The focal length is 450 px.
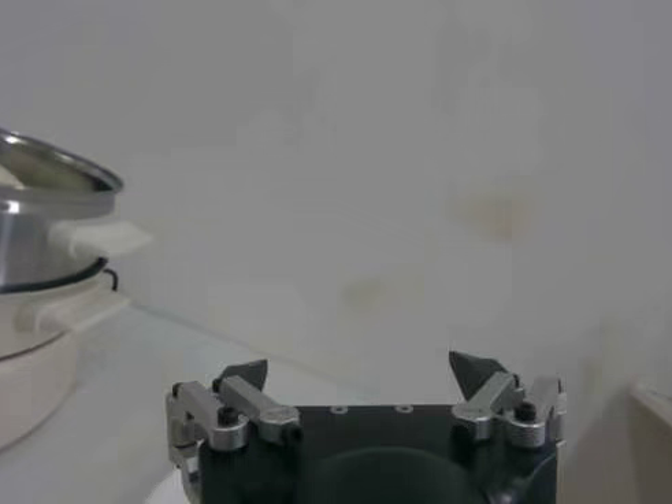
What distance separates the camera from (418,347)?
656 mm

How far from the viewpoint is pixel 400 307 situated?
64.7 cm

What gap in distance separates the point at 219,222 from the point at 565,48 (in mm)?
512

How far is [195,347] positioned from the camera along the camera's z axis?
2.079ft

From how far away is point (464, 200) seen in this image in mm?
609

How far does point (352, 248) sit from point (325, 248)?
0.039m

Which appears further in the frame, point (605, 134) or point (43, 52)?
point (43, 52)

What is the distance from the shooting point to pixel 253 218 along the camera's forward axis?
0.648 meters

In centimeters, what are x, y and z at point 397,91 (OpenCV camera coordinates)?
(8.1, -21.1, 59.4)

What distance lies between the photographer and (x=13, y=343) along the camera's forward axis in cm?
32.0

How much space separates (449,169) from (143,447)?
0.481m

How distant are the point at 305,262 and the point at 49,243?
1.207ft

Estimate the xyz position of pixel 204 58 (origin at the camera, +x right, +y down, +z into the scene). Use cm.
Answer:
(-18.0, -26.6, 62.3)

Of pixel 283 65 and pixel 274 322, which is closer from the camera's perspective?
pixel 283 65

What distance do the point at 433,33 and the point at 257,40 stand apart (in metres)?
0.231

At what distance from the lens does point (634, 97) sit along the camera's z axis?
0.564m

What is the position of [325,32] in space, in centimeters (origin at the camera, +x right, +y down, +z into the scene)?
(-1.4, -28.8, 59.6)

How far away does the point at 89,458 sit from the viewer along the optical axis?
1.262 feet

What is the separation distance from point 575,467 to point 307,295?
48.5cm

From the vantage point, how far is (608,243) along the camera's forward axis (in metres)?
0.600
